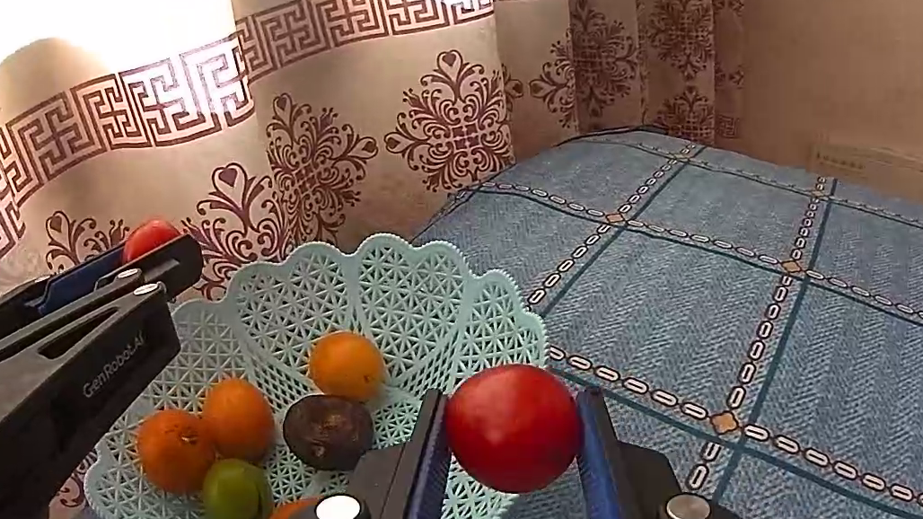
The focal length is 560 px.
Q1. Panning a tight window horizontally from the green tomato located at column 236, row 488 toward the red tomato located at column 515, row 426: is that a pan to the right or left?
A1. right

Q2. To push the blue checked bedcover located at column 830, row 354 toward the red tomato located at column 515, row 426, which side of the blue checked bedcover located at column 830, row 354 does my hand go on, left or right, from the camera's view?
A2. right

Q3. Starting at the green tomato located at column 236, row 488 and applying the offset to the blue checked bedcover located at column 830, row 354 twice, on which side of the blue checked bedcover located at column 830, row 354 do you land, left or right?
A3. right

